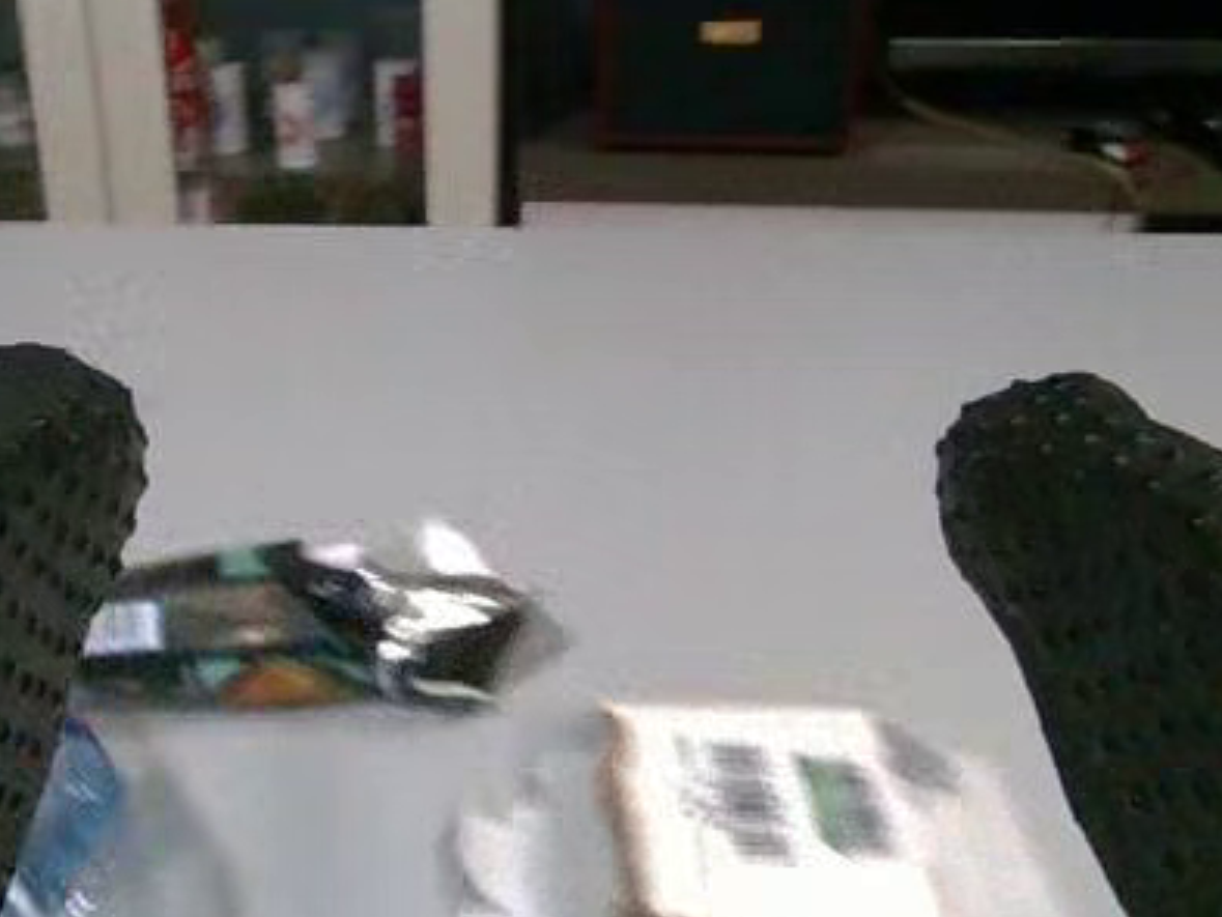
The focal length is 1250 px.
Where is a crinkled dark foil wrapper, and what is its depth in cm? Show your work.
Pixel: (293, 629)
Endpoints: (312, 545), (312, 707)
Span in the image = 707 − 545 = 162 px
True span ≈ 3.8 cm
Depth = focal length × true span ÷ span in the image = 1250 × 3.8 ÷ 162 = 29.3 cm
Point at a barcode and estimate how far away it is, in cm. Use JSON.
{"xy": [741, 800], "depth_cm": 23.3}
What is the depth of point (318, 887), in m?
0.248
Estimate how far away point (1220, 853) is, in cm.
7.1
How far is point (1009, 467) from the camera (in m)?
0.093
